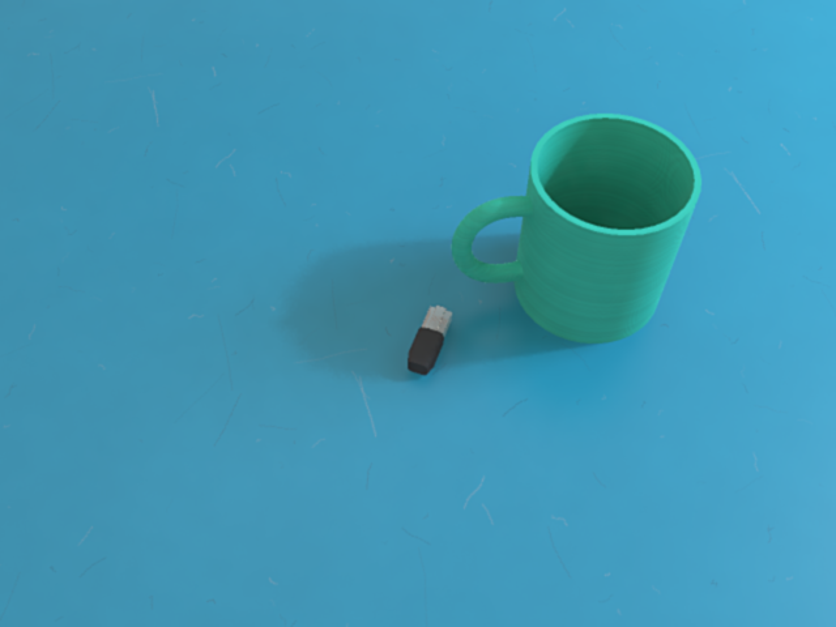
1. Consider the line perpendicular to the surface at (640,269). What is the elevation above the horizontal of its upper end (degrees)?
0
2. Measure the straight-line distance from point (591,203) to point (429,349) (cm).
12.3
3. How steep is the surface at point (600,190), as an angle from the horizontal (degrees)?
90
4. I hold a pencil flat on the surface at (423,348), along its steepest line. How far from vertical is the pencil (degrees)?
89
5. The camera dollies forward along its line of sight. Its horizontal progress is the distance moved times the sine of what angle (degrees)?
35
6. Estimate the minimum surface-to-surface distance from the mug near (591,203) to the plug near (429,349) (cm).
2.0
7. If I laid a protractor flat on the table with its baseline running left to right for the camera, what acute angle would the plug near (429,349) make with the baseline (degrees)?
70
